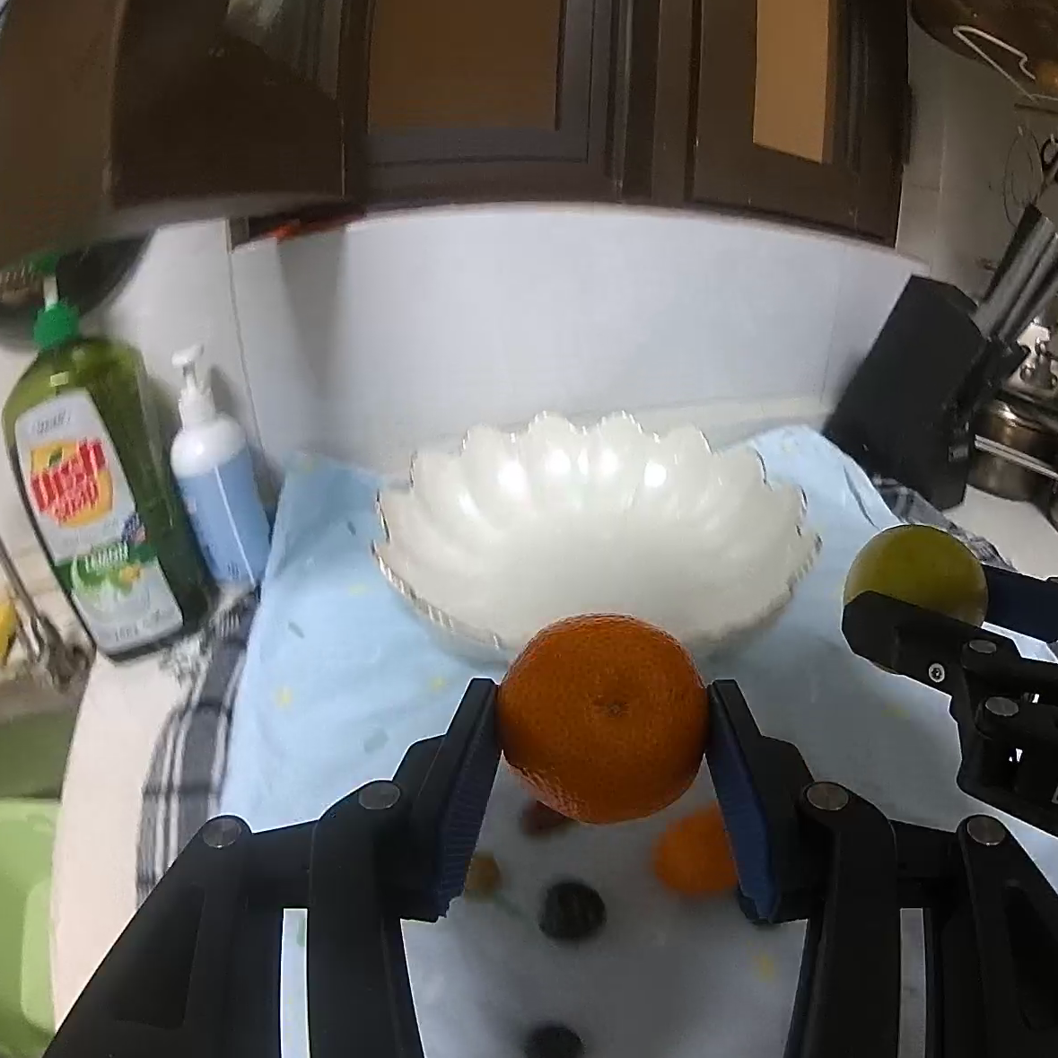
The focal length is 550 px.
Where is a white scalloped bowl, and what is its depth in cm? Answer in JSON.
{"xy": [511, 535], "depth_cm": 42.0}
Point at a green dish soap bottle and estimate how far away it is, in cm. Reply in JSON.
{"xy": [152, 595], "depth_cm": 27.8}
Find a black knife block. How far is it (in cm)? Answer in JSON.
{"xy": [910, 405], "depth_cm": 47.1}
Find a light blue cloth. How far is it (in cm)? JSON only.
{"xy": [346, 672], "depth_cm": 30.2}
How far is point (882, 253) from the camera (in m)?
0.528
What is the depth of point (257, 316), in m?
0.317
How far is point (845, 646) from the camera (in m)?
0.337
